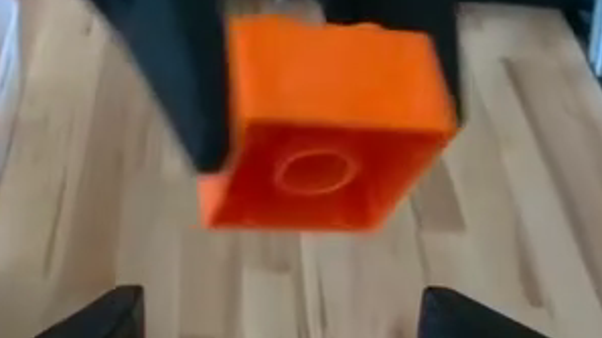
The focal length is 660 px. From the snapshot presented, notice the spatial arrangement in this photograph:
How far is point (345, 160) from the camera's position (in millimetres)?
105

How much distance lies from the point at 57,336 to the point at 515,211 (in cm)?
50.2

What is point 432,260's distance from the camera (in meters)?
0.494

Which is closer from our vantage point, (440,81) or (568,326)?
(440,81)

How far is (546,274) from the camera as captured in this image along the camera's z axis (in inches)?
19.91

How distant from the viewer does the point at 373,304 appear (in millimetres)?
458

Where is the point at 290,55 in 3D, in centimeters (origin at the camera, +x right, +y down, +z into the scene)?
(-0.2, -1.7, 10.0)

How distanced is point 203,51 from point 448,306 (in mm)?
53

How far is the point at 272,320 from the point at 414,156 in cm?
34.7

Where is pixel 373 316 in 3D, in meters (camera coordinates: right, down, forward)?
(0.049, 0.102, 0.452)

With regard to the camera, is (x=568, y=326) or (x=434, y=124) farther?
(x=568, y=326)

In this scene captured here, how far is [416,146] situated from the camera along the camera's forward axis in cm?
10.3

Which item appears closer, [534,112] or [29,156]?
[29,156]

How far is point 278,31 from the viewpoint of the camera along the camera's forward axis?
0.335 ft

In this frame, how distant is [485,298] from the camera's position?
0.480 meters

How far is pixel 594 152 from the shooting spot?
1.980 ft

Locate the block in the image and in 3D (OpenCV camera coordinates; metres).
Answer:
[329, 124], at (0.004, -0.006, 0.097)

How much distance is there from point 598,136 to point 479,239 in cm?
18.7
